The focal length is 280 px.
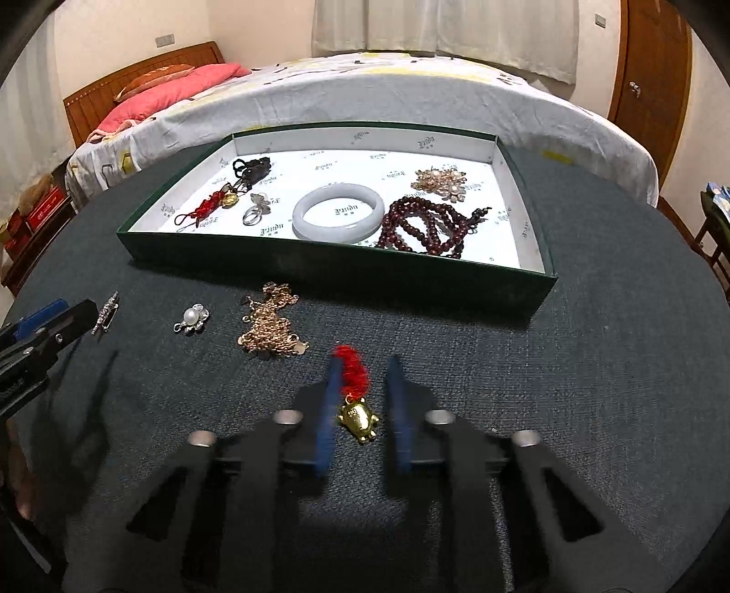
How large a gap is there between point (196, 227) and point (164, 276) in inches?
2.30

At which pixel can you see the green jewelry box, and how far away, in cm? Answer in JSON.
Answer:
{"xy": [320, 269], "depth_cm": 15.0}

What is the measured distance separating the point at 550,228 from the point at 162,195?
0.376m

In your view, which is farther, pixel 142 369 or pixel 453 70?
pixel 453 70

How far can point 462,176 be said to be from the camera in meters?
0.226

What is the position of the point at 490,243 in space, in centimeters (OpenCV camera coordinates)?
(8.8, -3.6, 18.2)

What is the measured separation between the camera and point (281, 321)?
149mm

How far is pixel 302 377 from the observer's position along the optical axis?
5.14 inches

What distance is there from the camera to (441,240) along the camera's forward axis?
181 mm

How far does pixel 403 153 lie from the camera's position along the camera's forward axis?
282mm

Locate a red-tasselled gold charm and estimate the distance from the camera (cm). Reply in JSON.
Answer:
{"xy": [358, 401], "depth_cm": 11.6}

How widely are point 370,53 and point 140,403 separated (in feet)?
6.040

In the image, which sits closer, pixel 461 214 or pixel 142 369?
pixel 142 369

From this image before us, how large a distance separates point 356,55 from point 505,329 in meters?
1.637

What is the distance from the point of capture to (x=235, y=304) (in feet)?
0.530

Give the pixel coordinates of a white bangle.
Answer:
[339,216]

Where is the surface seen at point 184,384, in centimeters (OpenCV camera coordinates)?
(-10.0, 5.0, 12.7)

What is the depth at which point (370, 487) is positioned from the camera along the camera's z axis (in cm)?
9.6

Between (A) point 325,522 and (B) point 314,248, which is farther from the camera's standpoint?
(B) point 314,248

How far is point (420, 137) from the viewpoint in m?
0.267
